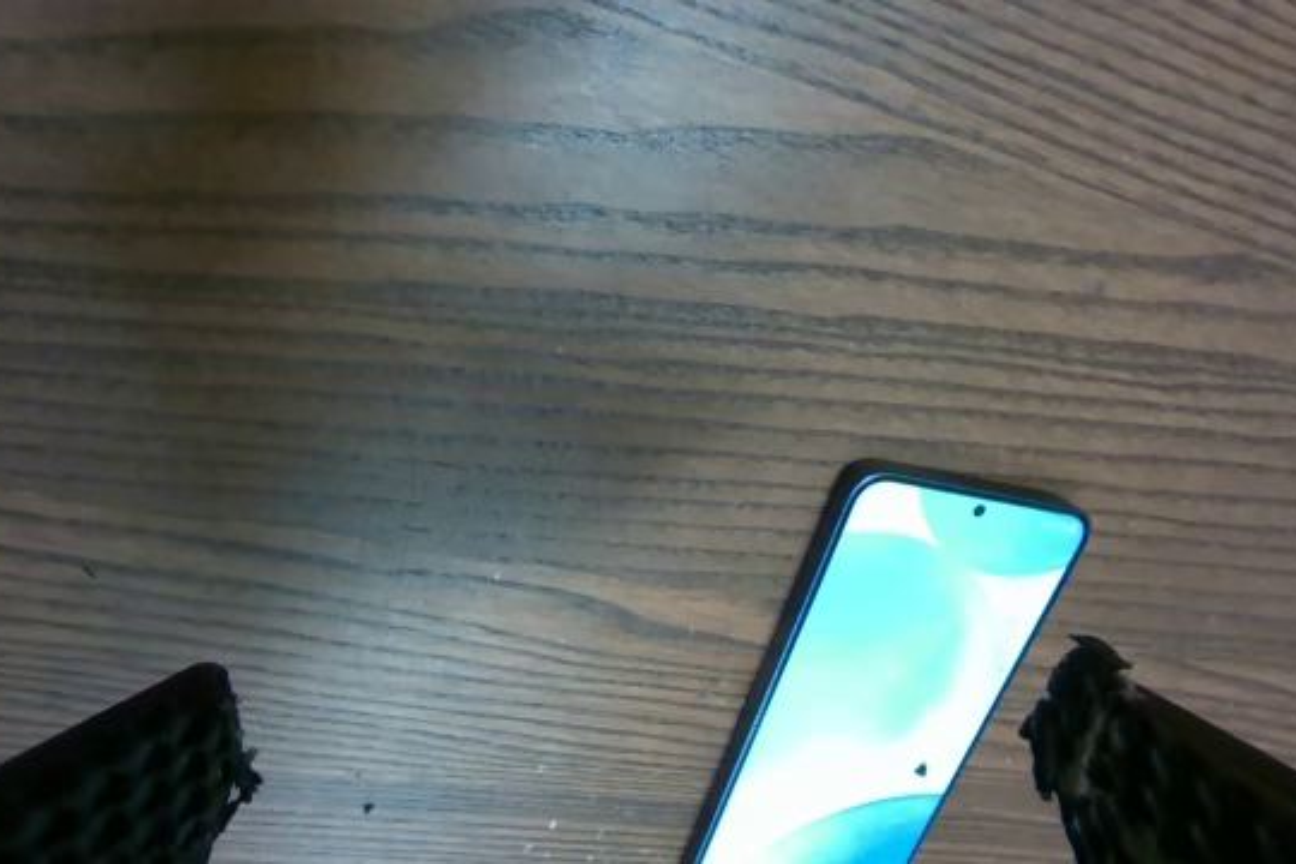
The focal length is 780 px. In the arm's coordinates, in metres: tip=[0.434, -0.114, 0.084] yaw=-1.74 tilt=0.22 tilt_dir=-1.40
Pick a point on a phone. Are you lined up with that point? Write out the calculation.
Phone: pixel (942, 553)
Spot straight below the gripper: (532, 437)
Gap right in the picture: about 0.106 m
Gap up in the picture: about -0.038 m
Picture right, in the arm's axes = (cos(yaw), sin(yaw)) = (cos(-1.74), sin(-1.74)) = (-0.168, -0.986)
Picture up, in the arm's axes = (-sin(yaw), cos(yaw)) = (0.986, -0.168)
Move = gap right * picture right + gap up * picture up = 0.106 * (-0.168, -0.986) + (-0.038) * (0.986, -0.168) = (-0.055, -0.098) m
Goal = tip + move = (0.434, -0.114) + (-0.055, -0.098) = (0.379, -0.212) m
Length of the move = sqrt((-0.055)^2 + (-0.098)^2) = 0.112 m
Lined up (within 0.02 m)? 0.112 >= 0.02, so no
